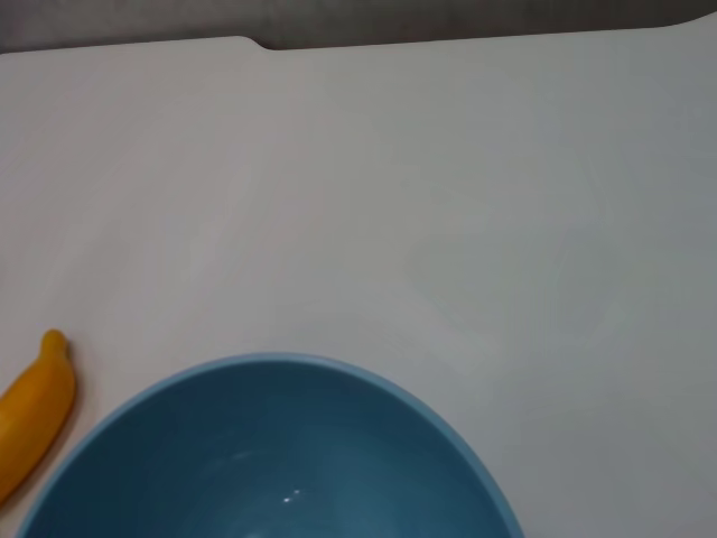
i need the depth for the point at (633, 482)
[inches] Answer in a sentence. It's roughly 11.0 in from the lens.
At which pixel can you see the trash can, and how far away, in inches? I don't see the trash can anywhere in the frame.
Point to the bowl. (270, 450)
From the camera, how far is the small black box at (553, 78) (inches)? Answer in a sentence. I don't see the small black box anywhere in the frame.
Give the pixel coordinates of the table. (448, 168)
